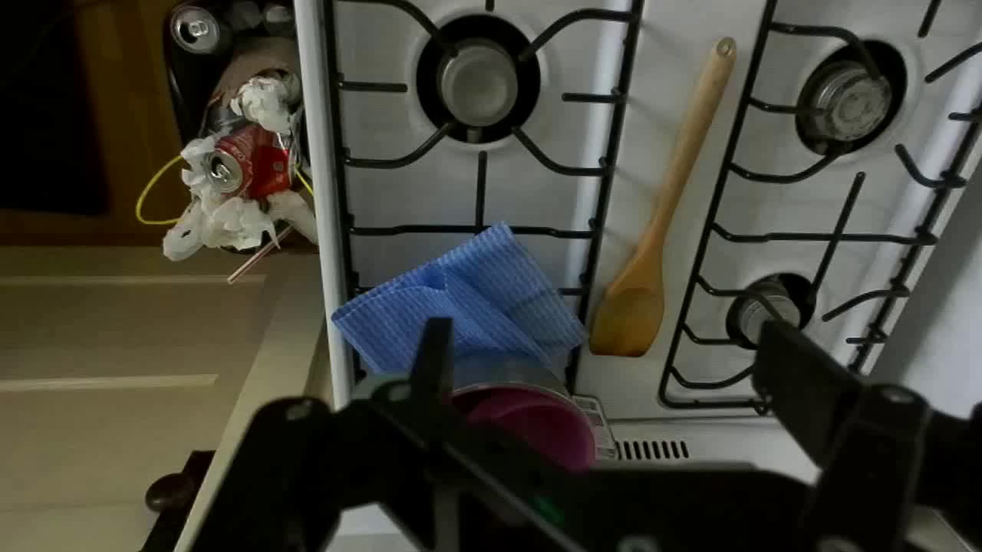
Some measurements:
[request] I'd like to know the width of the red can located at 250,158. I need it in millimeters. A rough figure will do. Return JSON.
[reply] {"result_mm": 93}
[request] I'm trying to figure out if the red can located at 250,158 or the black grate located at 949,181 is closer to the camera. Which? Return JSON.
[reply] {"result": "black grate"}
